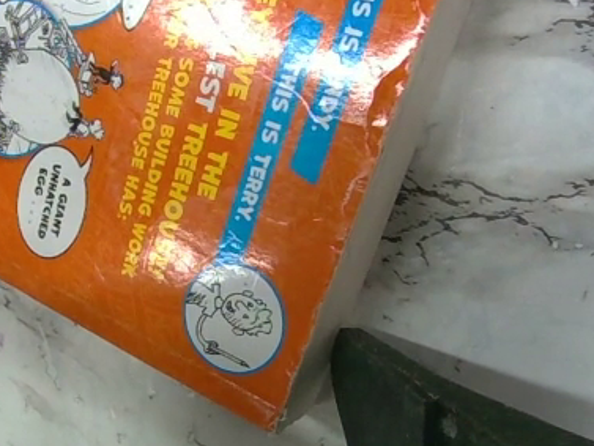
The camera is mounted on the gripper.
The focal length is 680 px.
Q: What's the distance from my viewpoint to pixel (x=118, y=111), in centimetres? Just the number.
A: 14.6
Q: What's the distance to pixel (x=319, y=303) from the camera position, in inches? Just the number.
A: 5.1
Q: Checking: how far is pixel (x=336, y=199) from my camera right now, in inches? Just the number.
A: 5.0
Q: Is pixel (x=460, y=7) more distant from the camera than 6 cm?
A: yep
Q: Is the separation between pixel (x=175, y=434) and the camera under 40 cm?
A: yep
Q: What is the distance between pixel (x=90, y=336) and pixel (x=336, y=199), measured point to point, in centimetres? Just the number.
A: 9.1
